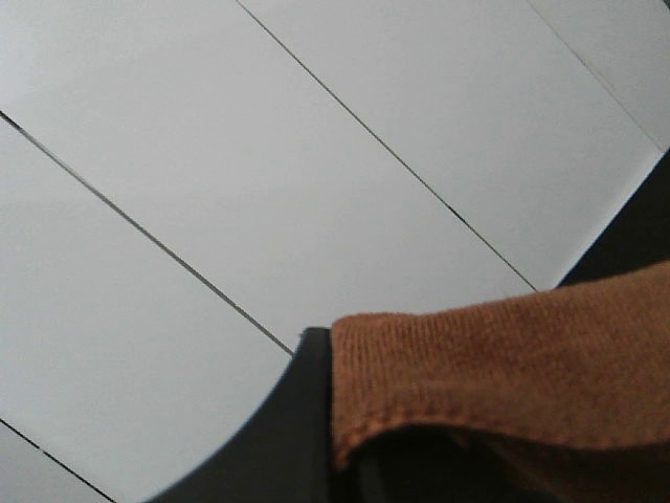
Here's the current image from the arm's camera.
Question: How far does the camera sit from the spot at (616, 230)?
Answer: Roughly 0.992 m

Question: Depth of the spot at (206, 248) from the viewer?
Answer: Roughly 0.817 m

Question: In three-dimensional space, how far apart are the spot at (187, 431) and the spot at (616, 230)?
Answer: Roughly 0.852 m

Question: How far into the scene is the spot at (98, 243), counting from the camera?
Answer: Roughly 0.778 m

Question: Is distance camera to the spot at (187, 431) smaller than 1 m?
Answer: Yes

Question: How far away does the spot at (219, 258) sit from the point where this was shot?
Answer: Roughly 0.825 m

Question: What's the depth to the spot at (290, 289)?
Answer: Roughly 0.863 m

